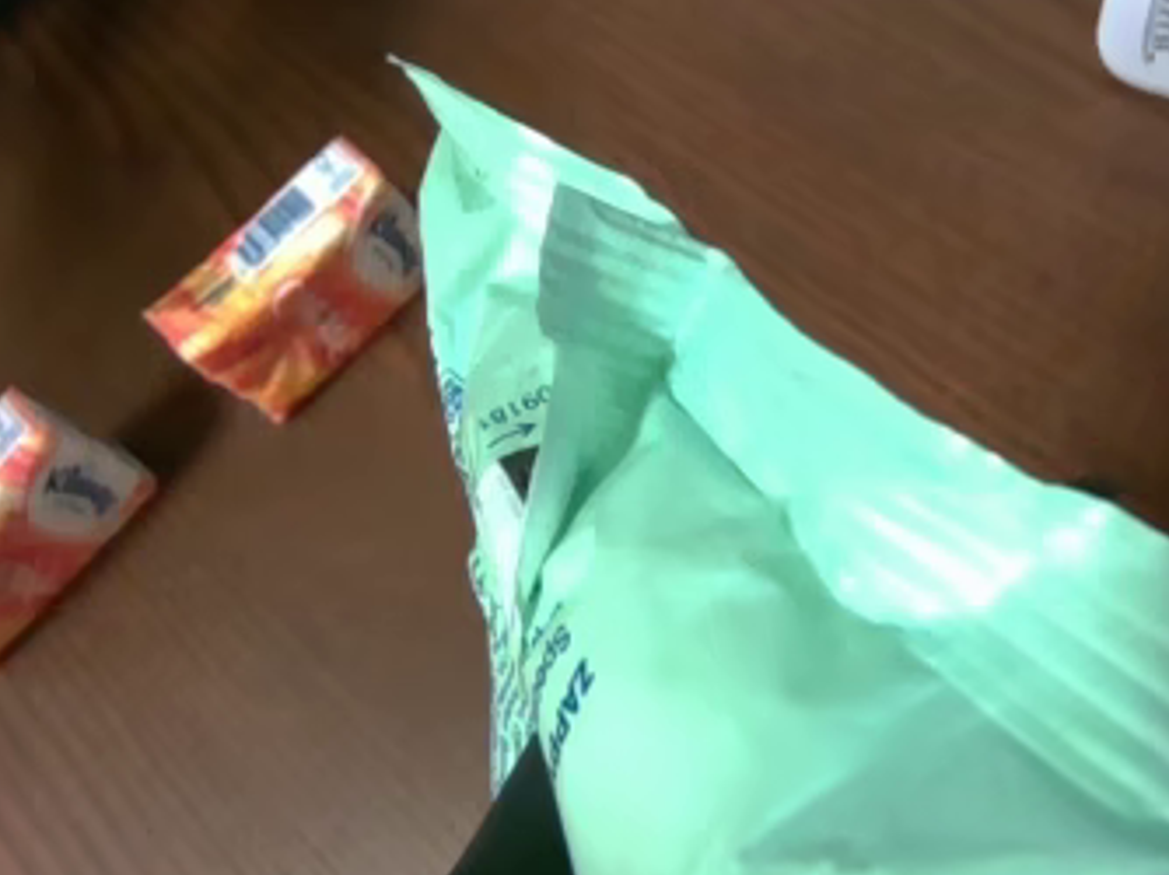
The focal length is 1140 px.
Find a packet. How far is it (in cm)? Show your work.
Location: (267, 320)
Endpoints: (206, 375), (400, 197)
Size in pixels = sqrt((400 - 206)^2 + (375 - 197)^2) = 263 px
Real size: about 7.2 cm
Distance = focal length * real size / size in pixels = 1140 * 7.2 / 263 = 31.2 cm
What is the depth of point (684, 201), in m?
0.356
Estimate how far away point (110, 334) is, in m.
0.375
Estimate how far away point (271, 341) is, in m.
0.320
